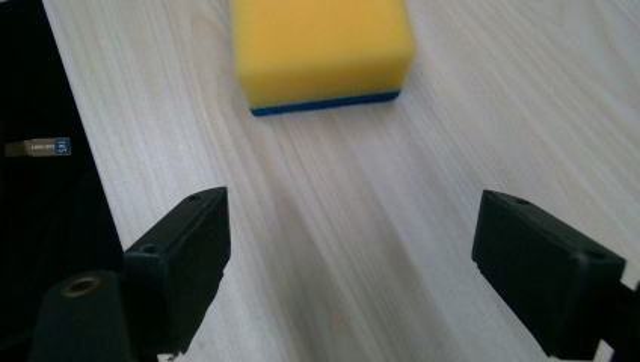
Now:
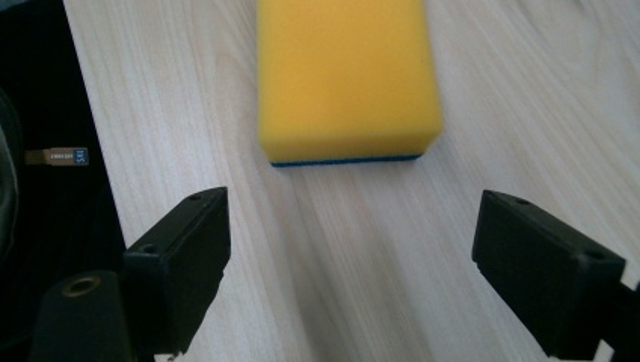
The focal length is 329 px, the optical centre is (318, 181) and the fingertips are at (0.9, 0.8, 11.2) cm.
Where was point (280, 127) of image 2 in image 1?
[256, 57]
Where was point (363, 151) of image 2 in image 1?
[341, 89]
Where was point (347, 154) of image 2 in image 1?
[326, 94]
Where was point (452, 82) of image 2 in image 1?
[423, 26]
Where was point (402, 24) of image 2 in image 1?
out of view
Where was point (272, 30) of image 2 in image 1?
out of view
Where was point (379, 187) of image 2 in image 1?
[364, 134]
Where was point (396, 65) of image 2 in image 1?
out of view
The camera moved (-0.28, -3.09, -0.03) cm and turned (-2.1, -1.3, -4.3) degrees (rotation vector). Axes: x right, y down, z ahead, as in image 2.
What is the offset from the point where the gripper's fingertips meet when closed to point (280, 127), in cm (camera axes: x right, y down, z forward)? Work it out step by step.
Same point in image 1: (256, 57)
Lens distortion: small
With the camera's turn undone = (256, 57) rotated by (2.1, 1.3, 4.3) degrees = (273, 39)
Shift in y = 39 - 127 = -88 px
Pixels from centre = 39 - 181 = -142 px
Depth = (focal length * move down - pixels from centre * move ahead) / shift = (329 * (-3.09) - (-142) * (-0.03)) / (-88) = (-1016.61 - 4.26) / (-88) = -1020.87 / (-88) = 11.6 cm
Right of the camera = (x - centre x) * depth / focal length = (280 - 318) * 11.6 / 329 = -1.3 cm
Down from the camera = (y - centre y) * depth / focal length = (127 - 181) * 11.6 / 329 = -1.9 cm
Offset = (right, down, depth) - fingertips = (-1.3, -1.9, 11.6) - (0.9, 0.8, 11.2) = (-2.2, -2.7, 0.4) cm
Between the fingers? no
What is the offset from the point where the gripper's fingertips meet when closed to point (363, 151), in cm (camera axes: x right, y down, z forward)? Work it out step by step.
Same point in image 1: (341, 89)
Lens distortion: small
With the camera's turn undone = (341, 89) rotated by (2.1, 1.3, 4.3) degrees = (356, 78)
Shift in y = 78 - 151 = -73 px
Pixels from centre = 78 - 181 = -103 px
Depth = (focal length * move down - pixels from centre * move ahead) / shift = (329 * (-3.09) - (-103) * (-0.03)) / (-73) = (-1016.61 - 3.09) / (-73) = -1019.7 / (-73) = 14.0 cm
Right of the camera = (x - centre x) * depth / focal length = (363 - 318) * 14.0 / 329 = 1.9 cm
Down from the camera = (y - centre y) * depth / focal length = (151 - 181) * 14.0 / 329 = -1.3 cm
Offset = (right, down, depth) - fingertips = (1.9, -1.3, 14.0) - (0.9, 0.8, 11.2) = (1.0, -2.1, 2.8) cm
Between the fingers? no
